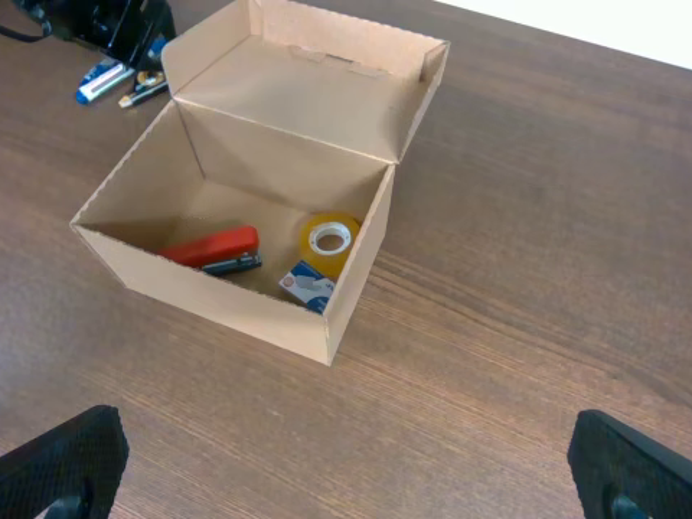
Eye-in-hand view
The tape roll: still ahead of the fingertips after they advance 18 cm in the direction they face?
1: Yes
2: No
1
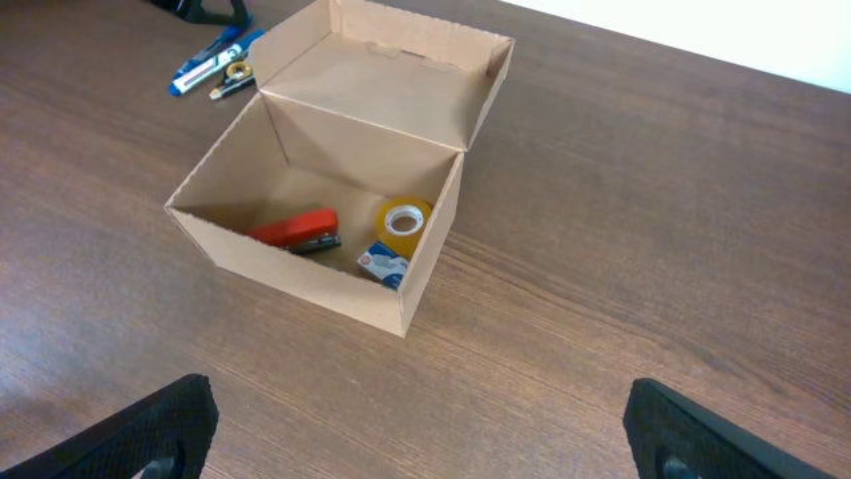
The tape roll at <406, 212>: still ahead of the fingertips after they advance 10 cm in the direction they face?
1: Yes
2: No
1
